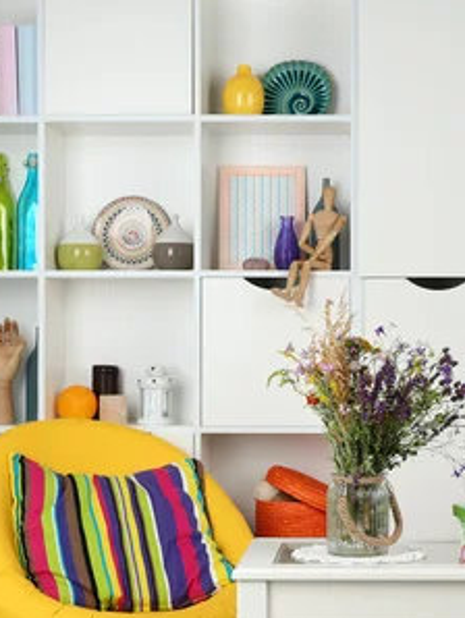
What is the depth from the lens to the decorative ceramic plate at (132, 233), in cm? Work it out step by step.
Edges: (92, 225), (170, 225)
True span across the line of sight ≈ 22.8 cm
Span in pixels = 170 - 92 = 78 px
Focal length ≈ 1430 px
Depth = focal length × true span / span in pixels = 1430 × 22.8 / 78 = 418.0 cm
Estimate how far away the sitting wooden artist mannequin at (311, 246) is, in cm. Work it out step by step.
Edges: (334, 189), (286, 302)
True span across the line of sight ≈ 34.7 cm
Span in pixels = √((334 - 286)² + (302 - 189)²) = 123 px
Depth = focal length × true span / span in pixels = 1430 × 34.7 / 123 = 403.4 cm
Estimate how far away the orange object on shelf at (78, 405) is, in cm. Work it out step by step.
Edges: (54, 405), (97, 405)
True span across the line of sight ≈ 12.3 cm
Span in pixels = 97 - 54 = 43 px
Depth = focal length × true span / span in pixels = 1430 × 12.3 / 43 = 409.0 cm
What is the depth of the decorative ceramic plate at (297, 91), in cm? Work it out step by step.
Edges: (262, 87), (334, 87)
True span across the line of sight ≈ 20.7 cm
Span in pixels = 334 - 262 = 72 px
Depth = focal length × true span / span in pixels = 1430 × 20.7 / 72 = 411.1 cm
